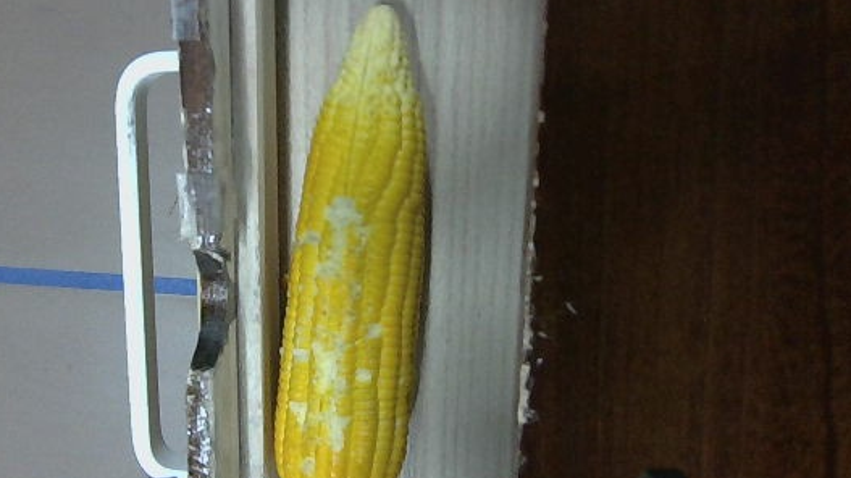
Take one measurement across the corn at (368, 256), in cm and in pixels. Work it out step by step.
Actual size ~ 4.9 cm
Endpoints: (293, 249), (421, 262)
Size in the image = sqrt((421 - 293)**2 + (262 - 249)**2) = 129 px
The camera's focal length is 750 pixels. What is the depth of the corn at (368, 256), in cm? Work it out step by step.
Depth = focal length * actual size / size in the image = 750 * 4.9 / 129 = 28.5 cm
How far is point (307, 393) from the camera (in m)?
0.279
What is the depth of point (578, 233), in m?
0.217
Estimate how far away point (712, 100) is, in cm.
21.0
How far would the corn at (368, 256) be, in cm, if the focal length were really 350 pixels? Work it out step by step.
Depth = focal length * actual size / size in the image = 350 * 4.9 / 129 = 13.3 cm
